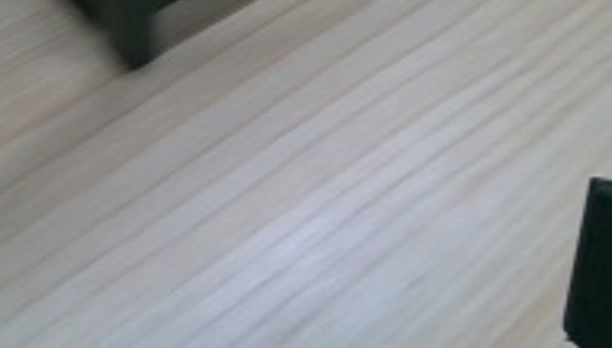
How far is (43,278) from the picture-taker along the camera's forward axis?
81mm

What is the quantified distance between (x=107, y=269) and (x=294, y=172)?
0.028 m

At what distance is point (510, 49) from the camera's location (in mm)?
114

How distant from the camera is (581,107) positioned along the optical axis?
0.361 ft

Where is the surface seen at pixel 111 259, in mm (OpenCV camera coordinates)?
(-24, 11, 84)

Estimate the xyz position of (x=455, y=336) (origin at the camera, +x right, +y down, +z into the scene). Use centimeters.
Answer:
(1.7, 1.9, 8.8)

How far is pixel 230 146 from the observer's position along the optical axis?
9.6cm

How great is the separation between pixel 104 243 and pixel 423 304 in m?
0.040

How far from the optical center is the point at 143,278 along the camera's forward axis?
0.084 m

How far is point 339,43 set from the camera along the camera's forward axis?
4.29 inches

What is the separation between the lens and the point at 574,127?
0.108m

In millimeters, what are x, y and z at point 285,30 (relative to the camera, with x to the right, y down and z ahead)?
(-4, -22, 108)

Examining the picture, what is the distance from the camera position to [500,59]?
0.112 meters

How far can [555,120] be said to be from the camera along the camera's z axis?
0.354 feet

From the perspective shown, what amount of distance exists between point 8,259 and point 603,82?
90mm
